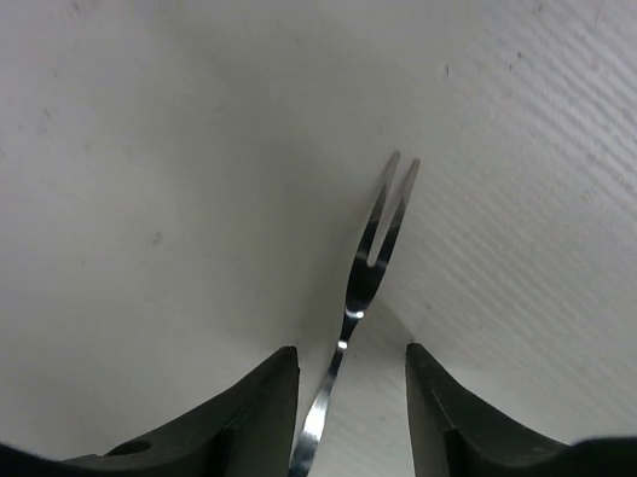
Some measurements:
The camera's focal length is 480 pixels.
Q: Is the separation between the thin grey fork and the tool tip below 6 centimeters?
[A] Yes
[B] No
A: [A] Yes
